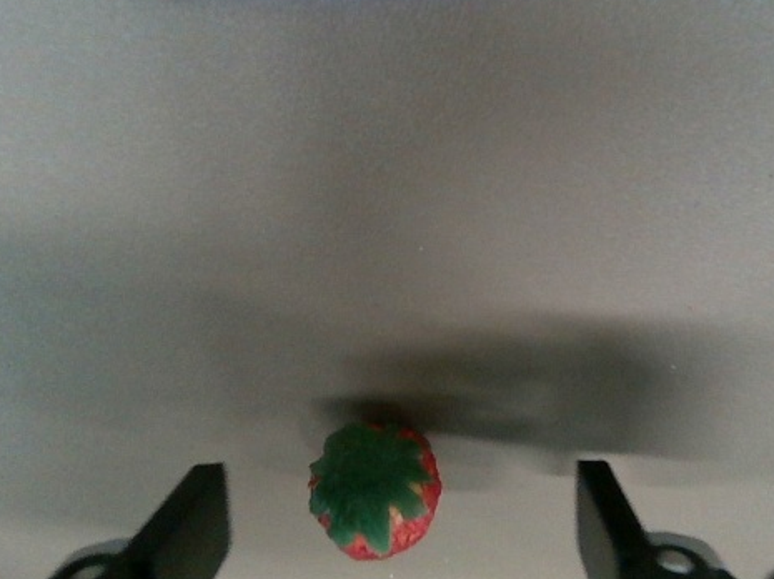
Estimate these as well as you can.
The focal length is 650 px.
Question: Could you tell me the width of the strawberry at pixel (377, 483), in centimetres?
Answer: 3.0 centimetres.

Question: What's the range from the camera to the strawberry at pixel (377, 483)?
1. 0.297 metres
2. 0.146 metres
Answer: 2

